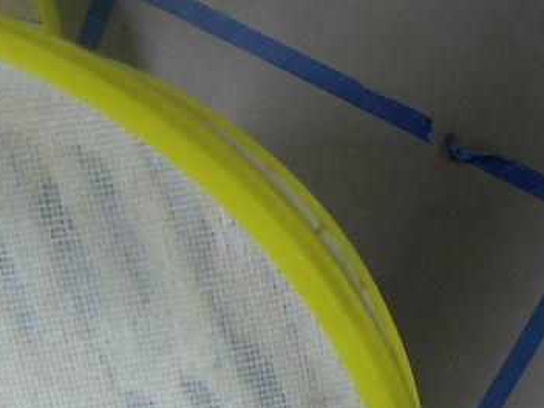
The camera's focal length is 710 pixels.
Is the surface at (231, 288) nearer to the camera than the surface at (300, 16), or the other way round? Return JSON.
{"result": "surface at (231, 288)"}
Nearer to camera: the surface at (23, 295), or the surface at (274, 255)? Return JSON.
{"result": "surface at (274, 255)"}
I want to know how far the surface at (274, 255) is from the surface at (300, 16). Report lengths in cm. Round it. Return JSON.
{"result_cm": 21}
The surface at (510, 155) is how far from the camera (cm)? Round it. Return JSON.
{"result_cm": 30}
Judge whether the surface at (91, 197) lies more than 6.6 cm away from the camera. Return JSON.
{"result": true}
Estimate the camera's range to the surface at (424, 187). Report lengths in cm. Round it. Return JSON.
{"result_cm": 31}
